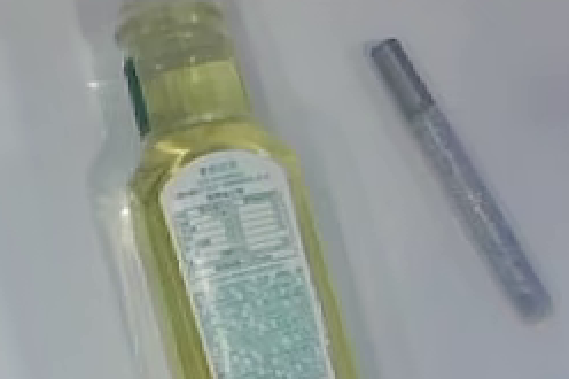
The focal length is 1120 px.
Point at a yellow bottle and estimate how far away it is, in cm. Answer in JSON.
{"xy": [237, 311], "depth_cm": 37.4}
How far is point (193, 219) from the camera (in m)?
0.38
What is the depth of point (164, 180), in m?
0.38
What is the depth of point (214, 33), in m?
0.41
